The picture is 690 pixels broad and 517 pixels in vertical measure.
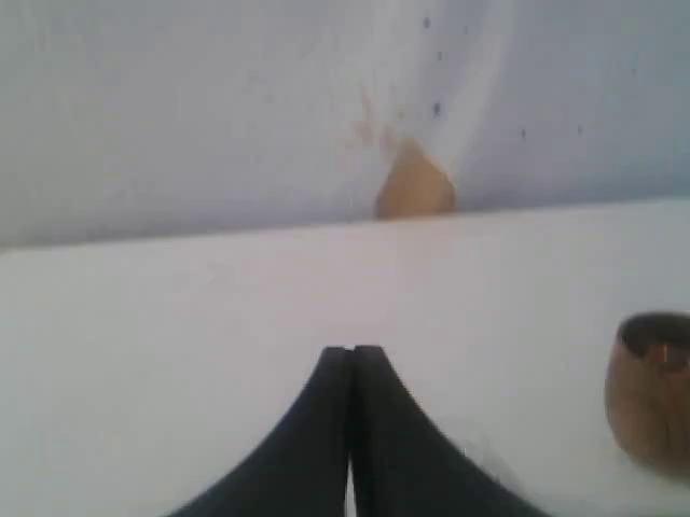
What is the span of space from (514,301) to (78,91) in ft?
2.098

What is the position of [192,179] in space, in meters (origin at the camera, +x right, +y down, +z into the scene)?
(-0.224, -0.082, 0.788)

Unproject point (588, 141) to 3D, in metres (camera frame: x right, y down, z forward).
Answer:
(0.326, -0.124, 0.713)

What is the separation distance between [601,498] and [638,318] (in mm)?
117

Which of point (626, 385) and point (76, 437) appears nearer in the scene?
point (626, 385)

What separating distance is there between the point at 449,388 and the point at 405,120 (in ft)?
1.341

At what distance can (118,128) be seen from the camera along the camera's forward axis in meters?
0.765

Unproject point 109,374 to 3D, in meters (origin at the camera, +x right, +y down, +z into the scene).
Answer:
(-0.216, 0.129, 0.494)

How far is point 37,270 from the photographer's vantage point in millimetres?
732

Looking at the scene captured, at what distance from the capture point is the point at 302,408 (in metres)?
0.088

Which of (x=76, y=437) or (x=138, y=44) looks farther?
(x=138, y=44)

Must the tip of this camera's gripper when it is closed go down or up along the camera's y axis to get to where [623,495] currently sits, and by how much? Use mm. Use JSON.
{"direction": "down", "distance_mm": 124}

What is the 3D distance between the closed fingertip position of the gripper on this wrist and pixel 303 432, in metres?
0.041

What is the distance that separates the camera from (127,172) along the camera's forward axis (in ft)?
2.600

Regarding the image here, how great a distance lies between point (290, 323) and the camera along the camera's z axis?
53.9 cm

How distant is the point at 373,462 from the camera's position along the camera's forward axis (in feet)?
0.243

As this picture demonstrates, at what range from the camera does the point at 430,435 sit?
0.080 m

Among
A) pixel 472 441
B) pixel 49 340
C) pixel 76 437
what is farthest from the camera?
pixel 49 340

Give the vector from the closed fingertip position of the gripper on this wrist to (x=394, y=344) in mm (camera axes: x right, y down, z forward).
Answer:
(45, 69, 367)

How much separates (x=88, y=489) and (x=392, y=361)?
0.247 metres

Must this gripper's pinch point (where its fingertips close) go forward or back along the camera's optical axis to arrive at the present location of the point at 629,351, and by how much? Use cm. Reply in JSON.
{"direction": "forward", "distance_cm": 21.1}

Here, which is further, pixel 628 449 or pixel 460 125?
pixel 460 125

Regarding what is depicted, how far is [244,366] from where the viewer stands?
1.582ft

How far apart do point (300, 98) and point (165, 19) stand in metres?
0.198

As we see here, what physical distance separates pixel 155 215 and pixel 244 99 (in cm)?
23.5

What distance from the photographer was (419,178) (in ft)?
2.478

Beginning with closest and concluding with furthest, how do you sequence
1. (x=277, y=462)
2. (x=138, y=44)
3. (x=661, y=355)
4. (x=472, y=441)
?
1. (x=277, y=462)
2. (x=661, y=355)
3. (x=472, y=441)
4. (x=138, y=44)
